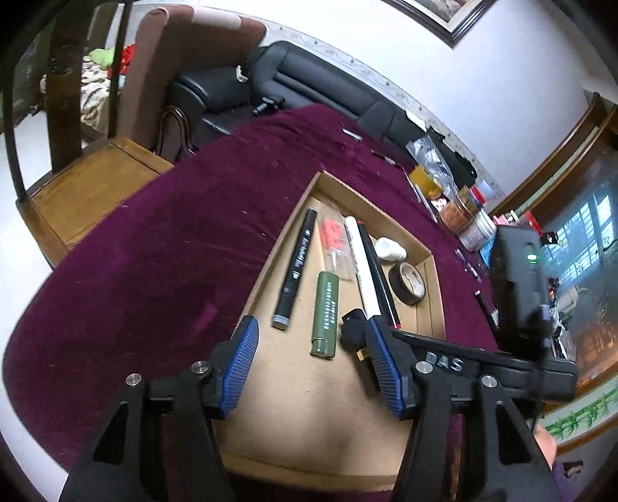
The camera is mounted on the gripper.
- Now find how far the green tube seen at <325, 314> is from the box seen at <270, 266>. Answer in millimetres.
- approx. 60 millimetres
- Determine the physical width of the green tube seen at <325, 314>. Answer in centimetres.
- approx. 2.0 centimetres
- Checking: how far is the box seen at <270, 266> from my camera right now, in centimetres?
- approx. 17.2 centimetres
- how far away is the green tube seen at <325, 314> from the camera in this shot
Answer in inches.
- approx. 7.5 inches
